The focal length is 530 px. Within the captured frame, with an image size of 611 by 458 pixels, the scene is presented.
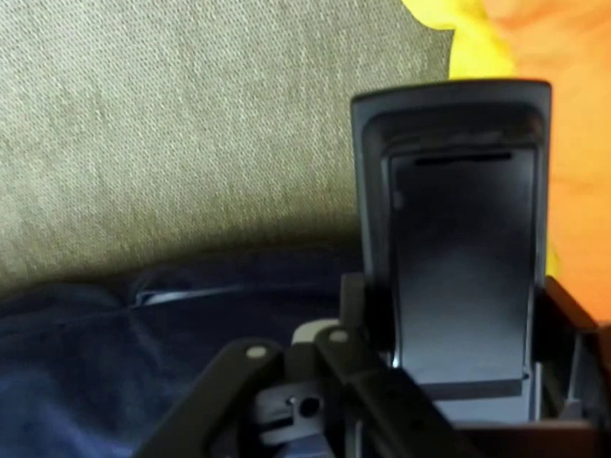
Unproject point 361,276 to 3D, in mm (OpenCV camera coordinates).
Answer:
(17, 15, 162)

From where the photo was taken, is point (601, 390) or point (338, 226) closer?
point (601, 390)

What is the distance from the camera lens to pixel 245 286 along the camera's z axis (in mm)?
409

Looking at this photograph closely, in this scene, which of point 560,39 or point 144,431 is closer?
point 560,39

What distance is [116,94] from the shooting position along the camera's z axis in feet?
1.304

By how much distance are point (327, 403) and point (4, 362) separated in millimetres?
361

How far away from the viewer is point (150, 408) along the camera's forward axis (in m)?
0.379

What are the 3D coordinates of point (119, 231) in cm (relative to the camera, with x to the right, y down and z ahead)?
(-15.2, 0.2, 45.2)

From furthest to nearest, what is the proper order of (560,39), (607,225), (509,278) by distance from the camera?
(607,225)
(560,39)
(509,278)

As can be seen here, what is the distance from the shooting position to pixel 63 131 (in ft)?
1.343

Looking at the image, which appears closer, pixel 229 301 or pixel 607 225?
pixel 607 225

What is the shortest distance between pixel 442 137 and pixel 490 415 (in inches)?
3.34

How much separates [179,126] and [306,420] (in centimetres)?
33.0

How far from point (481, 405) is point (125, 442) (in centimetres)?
30.5

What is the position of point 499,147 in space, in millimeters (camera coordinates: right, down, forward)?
(47, -20, 123)

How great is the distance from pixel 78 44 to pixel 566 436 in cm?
38.9

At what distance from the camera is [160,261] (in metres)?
0.460

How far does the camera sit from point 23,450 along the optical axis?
384 millimetres

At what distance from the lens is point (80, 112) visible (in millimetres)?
403

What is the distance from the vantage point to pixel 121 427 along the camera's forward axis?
379 millimetres

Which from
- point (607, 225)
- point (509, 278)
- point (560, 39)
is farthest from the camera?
point (607, 225)

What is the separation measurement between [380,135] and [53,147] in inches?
13.90

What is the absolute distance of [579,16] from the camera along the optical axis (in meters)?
0.237
